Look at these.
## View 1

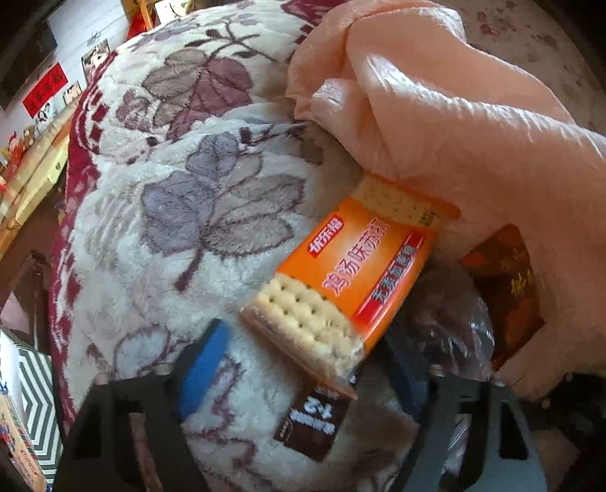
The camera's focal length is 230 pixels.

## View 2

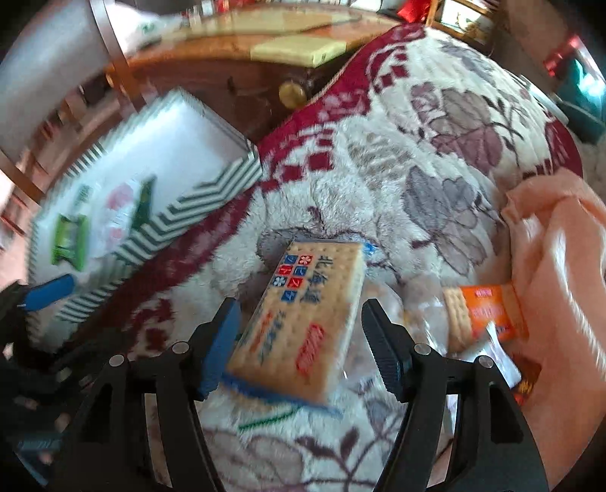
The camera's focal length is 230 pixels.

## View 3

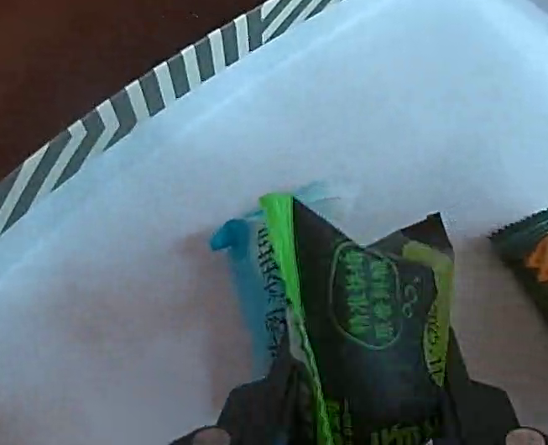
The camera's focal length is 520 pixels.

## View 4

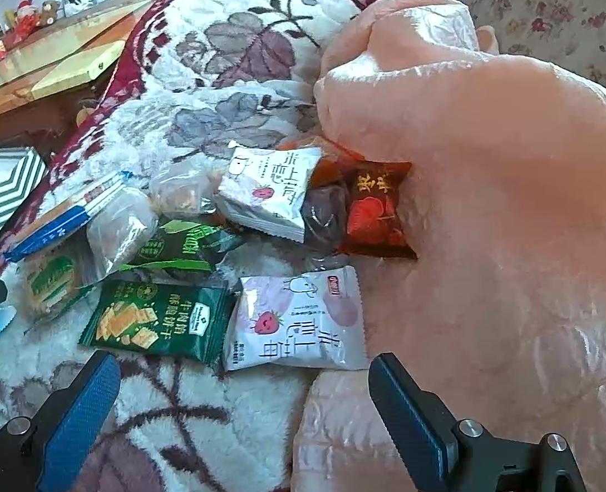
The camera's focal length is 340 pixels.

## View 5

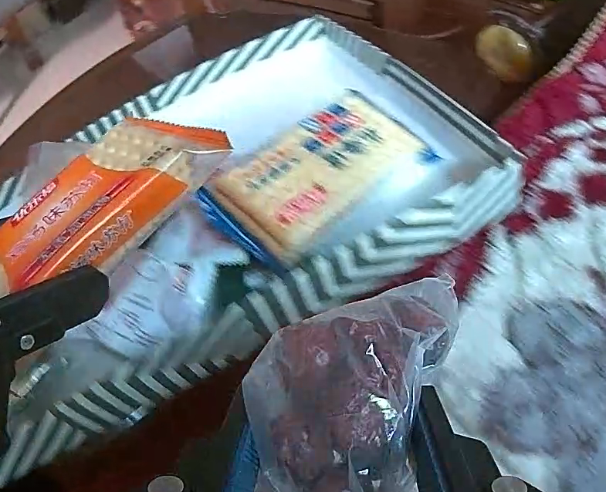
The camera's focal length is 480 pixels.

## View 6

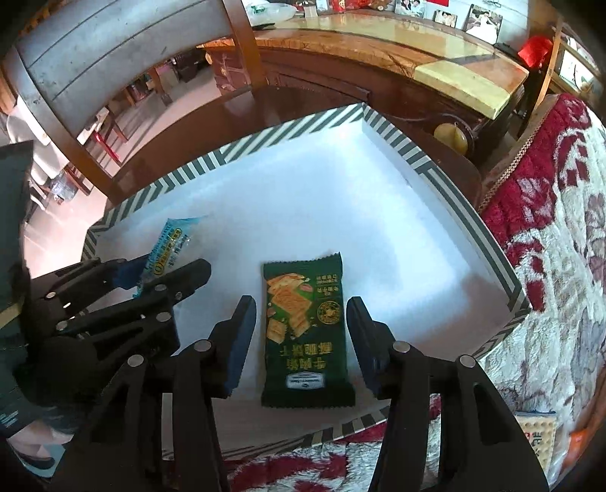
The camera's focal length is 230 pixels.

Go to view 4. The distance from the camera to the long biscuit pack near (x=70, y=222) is 6.4 in.
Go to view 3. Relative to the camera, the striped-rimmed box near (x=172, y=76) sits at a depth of 6.4 in.
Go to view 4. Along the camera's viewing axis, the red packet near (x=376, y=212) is 8.1 in out.
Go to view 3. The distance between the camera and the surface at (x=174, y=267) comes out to 6.4 in.
